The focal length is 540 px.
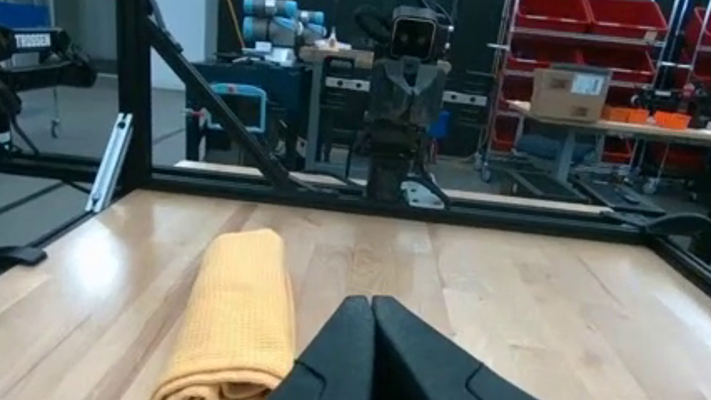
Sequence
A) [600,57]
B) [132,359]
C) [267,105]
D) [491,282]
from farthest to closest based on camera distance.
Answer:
[600,57] → [267,105] → [491,282] → [132,359]

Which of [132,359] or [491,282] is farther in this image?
[491,282]

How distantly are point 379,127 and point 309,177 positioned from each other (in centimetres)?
14.7

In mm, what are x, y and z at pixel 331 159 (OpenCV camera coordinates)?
(-125, -200, 2701)

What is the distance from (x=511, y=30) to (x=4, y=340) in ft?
11.546

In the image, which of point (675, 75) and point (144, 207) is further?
point (675, 75)

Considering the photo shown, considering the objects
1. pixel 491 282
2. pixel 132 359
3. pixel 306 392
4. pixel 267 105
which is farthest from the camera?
pixel 267 105

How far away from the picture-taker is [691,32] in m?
3.559

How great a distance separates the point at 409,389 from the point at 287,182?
2.274 feet

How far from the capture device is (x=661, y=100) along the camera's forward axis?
10.758 ft

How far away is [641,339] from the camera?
50.4cm

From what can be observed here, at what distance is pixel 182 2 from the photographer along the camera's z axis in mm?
4077

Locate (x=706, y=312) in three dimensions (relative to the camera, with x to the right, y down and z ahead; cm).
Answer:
(36.0, 11.6, 57.1)

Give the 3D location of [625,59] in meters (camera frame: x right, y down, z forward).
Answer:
(1.692, -0.885, 3.549)

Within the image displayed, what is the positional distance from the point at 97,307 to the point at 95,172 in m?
0.356

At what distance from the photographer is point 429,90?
616 mm

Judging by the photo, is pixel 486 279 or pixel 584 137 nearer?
pixel 486 279

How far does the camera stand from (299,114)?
2.598 meters

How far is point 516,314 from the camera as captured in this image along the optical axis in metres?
0.521

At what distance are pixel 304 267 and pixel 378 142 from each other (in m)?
0.242

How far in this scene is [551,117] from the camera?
2.937 m

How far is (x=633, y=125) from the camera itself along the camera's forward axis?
9.485ft

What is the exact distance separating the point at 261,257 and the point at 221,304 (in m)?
0.094
